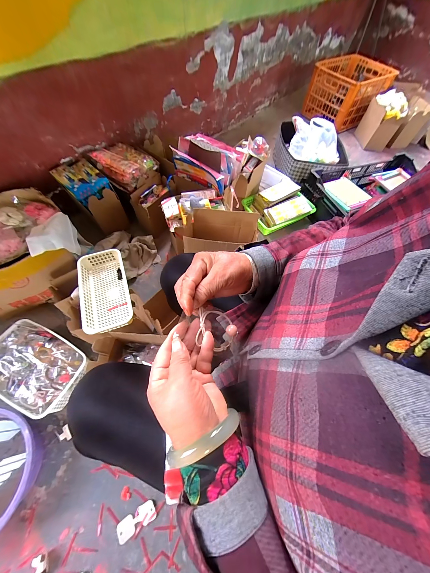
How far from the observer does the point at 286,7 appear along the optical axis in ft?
3.988

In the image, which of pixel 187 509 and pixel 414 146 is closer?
pixel 187 509

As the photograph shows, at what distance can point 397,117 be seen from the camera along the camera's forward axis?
51.47 inches

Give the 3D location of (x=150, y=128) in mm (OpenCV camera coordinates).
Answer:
(-348, -852, 1113)

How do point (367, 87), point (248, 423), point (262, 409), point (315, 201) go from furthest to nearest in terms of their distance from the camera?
point (367, 87) > point (315, 201) > point (248, 423) > point (262, 409)

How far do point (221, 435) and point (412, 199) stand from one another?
0.275 m

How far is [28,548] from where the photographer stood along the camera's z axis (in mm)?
503

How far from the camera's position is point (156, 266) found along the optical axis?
930 mm

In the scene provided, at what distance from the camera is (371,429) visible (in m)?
0.122

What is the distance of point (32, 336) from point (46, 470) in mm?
380

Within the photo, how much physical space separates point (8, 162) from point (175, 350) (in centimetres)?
103.4

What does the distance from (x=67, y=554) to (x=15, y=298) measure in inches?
28.12

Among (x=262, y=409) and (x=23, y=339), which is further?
(x=23, y=339)

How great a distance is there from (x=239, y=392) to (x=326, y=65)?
2270 mm

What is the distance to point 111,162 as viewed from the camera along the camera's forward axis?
0.896 metres

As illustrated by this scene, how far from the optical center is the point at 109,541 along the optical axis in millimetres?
515

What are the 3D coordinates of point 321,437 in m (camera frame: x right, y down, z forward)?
(0.073, 0.103, 0.141)

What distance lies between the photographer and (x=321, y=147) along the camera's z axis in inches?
44.11

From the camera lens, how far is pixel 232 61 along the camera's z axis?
117.9 centimetres

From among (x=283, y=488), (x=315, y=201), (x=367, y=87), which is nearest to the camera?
(x=283, y=488)

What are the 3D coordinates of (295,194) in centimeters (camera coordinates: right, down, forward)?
(40.9, -46.4, 104.2)

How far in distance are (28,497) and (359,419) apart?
34.19 inches

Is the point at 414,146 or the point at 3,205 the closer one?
the point at 3,205
